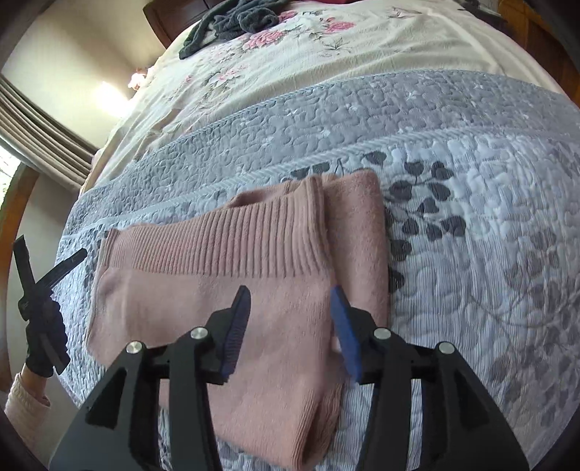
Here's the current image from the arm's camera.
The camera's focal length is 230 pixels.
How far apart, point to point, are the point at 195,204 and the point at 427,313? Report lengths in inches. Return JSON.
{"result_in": 13.4}

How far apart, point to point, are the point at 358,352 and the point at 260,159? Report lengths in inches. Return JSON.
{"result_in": 11.3}

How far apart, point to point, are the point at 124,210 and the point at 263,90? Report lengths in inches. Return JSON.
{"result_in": 15.6}

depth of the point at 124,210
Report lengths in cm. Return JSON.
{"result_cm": 41.3}

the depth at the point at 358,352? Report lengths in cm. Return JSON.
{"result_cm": 7.2}

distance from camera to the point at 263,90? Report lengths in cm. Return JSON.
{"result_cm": 35.1}

